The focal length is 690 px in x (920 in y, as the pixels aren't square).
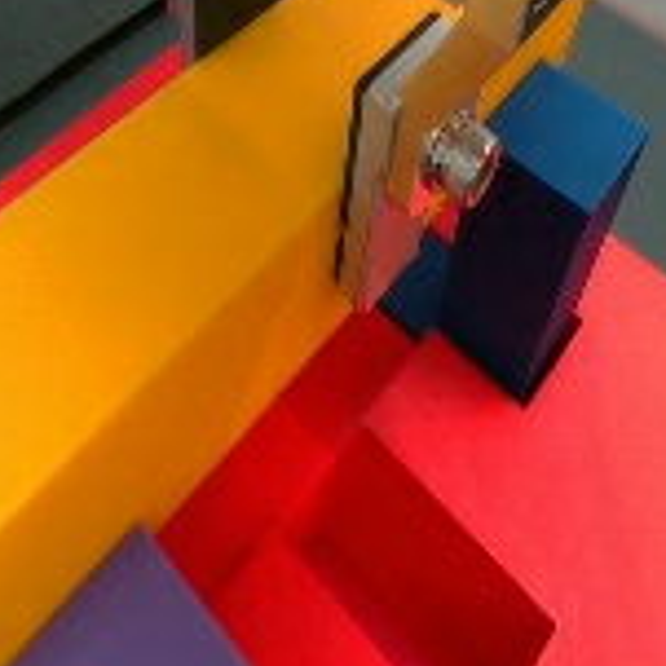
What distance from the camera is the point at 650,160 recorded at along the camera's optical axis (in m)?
0.335

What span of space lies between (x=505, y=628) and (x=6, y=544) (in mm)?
140

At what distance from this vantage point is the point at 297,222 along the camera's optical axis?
11.7cm

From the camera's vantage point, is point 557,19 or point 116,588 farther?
point 557,19

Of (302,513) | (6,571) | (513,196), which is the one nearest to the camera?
(6,571)

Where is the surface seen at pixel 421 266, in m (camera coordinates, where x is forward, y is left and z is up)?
(0.236, -0.029, 0.017)

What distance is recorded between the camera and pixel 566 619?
17.4 cm

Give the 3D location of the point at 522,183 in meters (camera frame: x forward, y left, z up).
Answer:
(0.167, -0.044, 0.026)

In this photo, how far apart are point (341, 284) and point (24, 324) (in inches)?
2.34

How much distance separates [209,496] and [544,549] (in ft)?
0.290

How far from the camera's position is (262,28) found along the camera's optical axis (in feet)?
0.463

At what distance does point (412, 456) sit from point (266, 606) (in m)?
0.050

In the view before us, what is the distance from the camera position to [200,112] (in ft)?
0.416

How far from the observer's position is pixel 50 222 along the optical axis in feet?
0.358

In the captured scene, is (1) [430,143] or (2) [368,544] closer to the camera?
(1) [430,143]

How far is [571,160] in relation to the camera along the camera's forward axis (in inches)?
6.56

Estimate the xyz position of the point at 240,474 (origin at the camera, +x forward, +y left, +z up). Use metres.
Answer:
(0.195, 0.027, -0.030)

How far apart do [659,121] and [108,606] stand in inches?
12.90

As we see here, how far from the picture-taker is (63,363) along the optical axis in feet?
0.318

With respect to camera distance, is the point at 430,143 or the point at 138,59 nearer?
the point at 430,143

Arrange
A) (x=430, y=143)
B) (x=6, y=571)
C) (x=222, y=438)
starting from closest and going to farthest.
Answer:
(x=6, y=571)
(x=430, y=143)
(x=222, y=438)

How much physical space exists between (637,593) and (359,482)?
0.073 meters

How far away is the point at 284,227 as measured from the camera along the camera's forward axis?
4.58 inches
